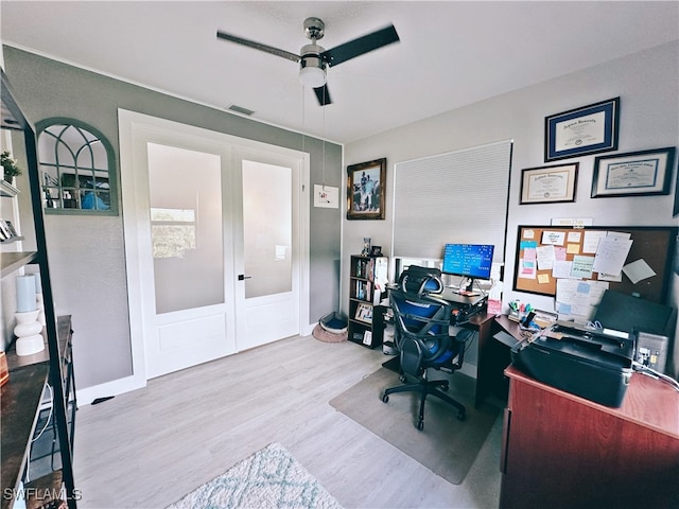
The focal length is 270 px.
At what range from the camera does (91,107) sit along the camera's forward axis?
209 centimetres

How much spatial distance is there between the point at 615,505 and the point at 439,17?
2.38 m

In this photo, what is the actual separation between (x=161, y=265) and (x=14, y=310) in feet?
3.27

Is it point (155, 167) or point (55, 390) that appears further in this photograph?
point (155, 167)

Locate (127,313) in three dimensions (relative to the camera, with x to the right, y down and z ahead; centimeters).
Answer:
(-182, 51, 233)

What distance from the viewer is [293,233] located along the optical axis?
3443 mm

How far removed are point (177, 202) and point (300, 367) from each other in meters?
2.03

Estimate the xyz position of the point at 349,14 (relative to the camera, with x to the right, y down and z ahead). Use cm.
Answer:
(6, -134, 151)

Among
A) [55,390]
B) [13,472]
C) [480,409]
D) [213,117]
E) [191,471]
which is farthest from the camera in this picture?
[213,117]

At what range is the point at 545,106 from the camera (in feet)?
7.00

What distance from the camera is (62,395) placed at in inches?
44.1

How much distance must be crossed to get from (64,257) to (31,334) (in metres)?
0.84

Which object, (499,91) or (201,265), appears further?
(201,265)

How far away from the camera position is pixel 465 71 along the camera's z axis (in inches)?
79.9

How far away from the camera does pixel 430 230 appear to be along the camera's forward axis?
9.67ft

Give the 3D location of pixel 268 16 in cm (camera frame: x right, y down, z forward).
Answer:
(-40, -135, 154)

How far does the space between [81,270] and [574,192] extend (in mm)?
3811

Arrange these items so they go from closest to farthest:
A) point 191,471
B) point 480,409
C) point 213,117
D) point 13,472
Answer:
point 13,472
point 191,471
point 480,409
point 213,117

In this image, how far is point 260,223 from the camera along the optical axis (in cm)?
317

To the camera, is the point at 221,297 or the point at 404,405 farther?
the point at 221,297

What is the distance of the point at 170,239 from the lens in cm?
257

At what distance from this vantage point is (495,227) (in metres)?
2.45

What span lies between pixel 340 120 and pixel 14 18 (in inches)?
92.5
